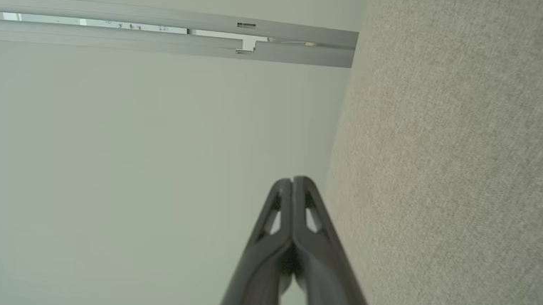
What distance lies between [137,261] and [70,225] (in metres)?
0.185

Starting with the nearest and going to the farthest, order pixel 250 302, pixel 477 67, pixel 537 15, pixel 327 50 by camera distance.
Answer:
pixel 250 302, pixel 537 15, pixel 477 67, pixel 327 50

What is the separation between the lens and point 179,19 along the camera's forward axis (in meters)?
0.657

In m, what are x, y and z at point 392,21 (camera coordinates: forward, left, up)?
(0.291, -0.101, 0.109)

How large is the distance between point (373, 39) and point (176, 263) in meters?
0.794

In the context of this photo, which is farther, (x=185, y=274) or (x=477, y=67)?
(x=185, y=274)

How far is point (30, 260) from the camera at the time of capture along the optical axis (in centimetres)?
87.5

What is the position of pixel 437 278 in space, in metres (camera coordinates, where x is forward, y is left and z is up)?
(0.207, -0.100, -0.076)

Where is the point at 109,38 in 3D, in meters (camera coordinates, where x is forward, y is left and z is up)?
(0.653, 0.298, 0.209)

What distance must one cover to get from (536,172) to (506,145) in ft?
0.066

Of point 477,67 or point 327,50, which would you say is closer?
point 477,67

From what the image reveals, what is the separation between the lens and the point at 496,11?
0.561 ft

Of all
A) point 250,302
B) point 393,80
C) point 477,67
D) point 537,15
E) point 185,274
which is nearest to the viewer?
point 250,302

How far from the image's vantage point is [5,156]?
0.742 metres

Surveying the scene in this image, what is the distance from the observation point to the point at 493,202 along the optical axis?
0.166 metres

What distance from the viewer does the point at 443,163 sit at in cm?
20.6

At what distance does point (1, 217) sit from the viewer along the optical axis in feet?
2.661

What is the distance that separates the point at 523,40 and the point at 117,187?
0.804m

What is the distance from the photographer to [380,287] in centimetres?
27.8

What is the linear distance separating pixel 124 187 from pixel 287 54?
18.44 inches

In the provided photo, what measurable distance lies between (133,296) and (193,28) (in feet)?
2.413

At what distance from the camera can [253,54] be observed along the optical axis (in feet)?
2.287

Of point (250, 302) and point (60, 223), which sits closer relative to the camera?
point (250, 302)
